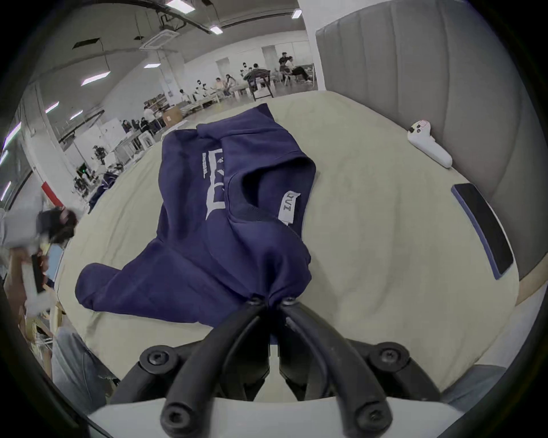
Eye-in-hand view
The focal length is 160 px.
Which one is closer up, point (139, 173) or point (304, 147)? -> Point (304, 147).
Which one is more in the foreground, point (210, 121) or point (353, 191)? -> Point (353, 191).
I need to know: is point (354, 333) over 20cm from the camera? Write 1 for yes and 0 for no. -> 0
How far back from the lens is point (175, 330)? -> 13.1cm.
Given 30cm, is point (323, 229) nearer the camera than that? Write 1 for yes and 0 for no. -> 1
